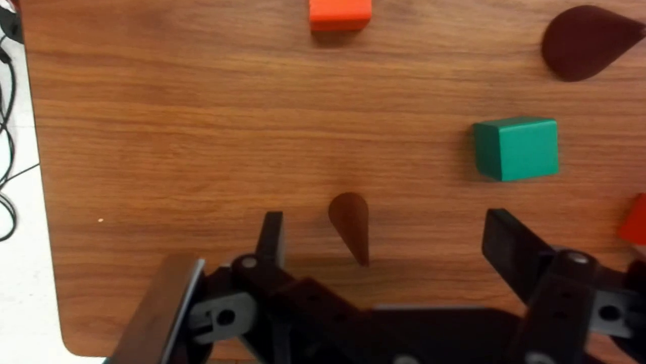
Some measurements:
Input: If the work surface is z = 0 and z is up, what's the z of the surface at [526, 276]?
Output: 4.1 in
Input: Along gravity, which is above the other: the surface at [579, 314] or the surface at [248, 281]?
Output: the surface at [579, 314]
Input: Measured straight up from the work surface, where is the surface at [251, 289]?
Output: 4.9 in
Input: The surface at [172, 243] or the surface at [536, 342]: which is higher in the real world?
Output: the surface at [536, 342]
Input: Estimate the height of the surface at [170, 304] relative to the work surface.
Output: 5.4 in
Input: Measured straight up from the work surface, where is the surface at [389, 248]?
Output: 0.0 in
